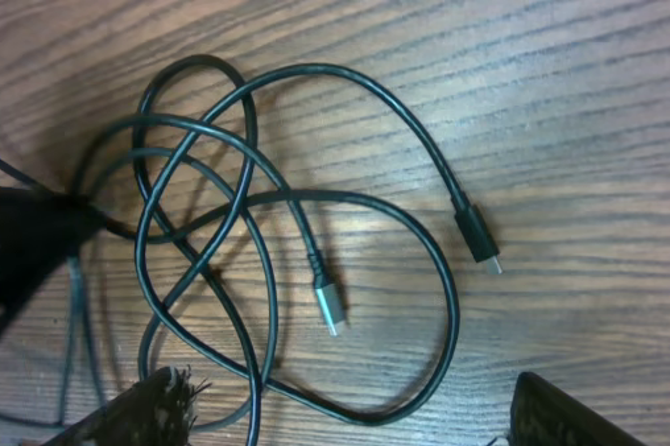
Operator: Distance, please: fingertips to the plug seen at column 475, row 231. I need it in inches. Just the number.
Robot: 4.1
